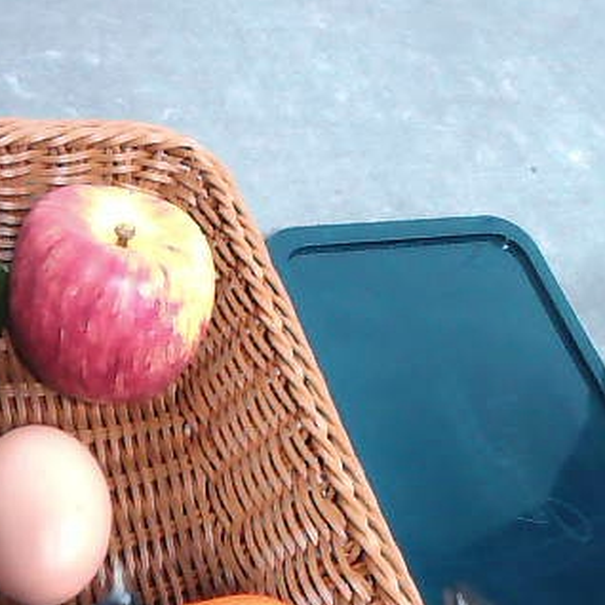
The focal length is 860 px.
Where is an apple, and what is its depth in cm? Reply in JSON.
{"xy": [111, 295], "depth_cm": 27.9}
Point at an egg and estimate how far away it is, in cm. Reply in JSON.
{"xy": [39, 512], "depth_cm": 26.2}
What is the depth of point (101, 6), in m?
0.48
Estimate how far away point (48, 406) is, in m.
0.32
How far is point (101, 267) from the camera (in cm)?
27.9
